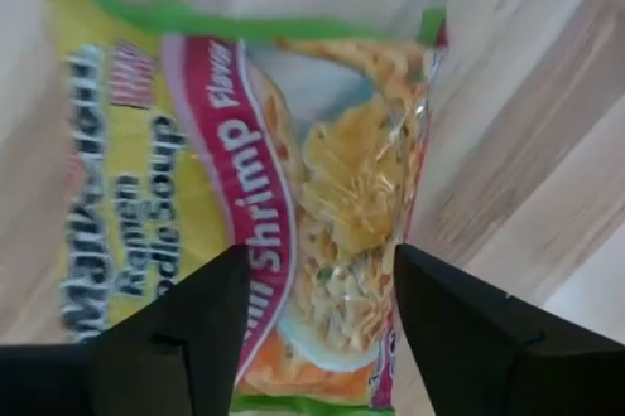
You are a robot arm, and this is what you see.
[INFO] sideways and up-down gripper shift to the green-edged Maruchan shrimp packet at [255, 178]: Left: 0.017 metres, then up: 0.023 metres
